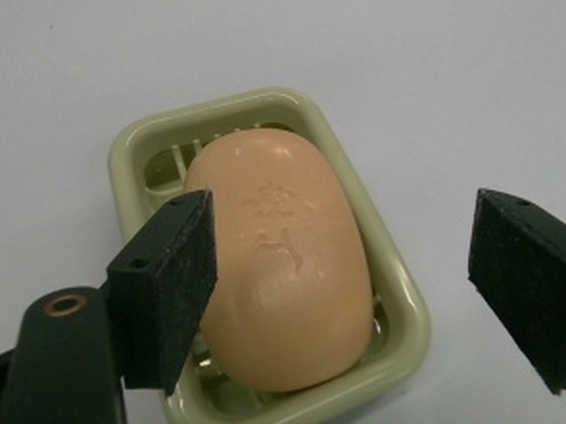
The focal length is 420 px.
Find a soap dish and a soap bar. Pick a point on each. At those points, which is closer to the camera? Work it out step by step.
Soap dish: pixel (156, 146), depth ≈ 16.6 cm
Soap bar: pixel (286, 323), depth ≈ 11.9 cm
Compare the depths: 11.9 < 16.6
Closer to the camera: soap bar
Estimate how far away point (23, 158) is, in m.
0.19
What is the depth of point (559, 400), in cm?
15.3
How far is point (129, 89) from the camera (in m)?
0.21
